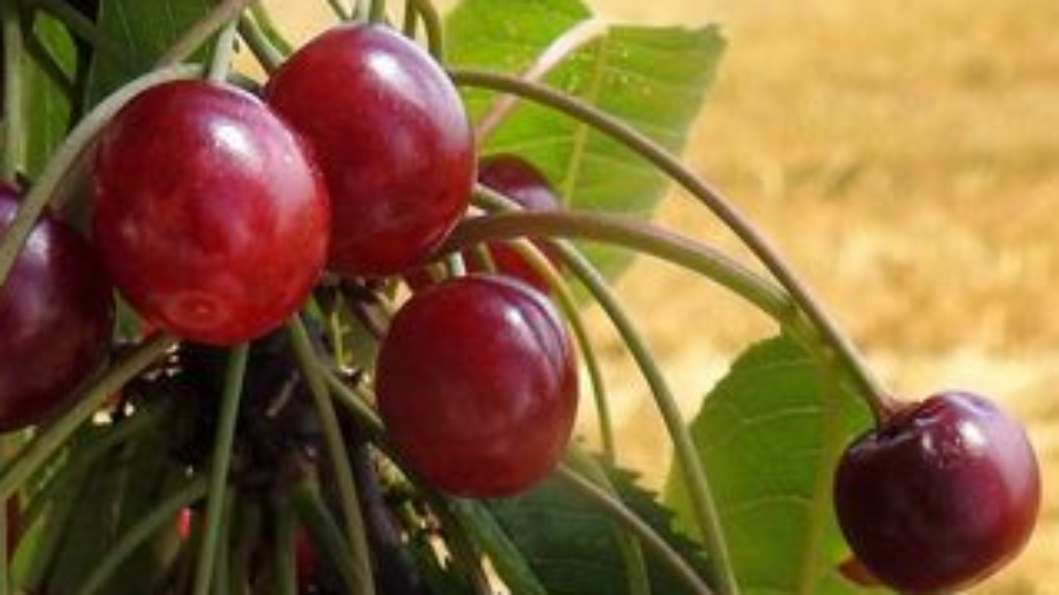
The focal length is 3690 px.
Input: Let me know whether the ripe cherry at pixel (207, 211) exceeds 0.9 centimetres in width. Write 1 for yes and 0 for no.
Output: 1
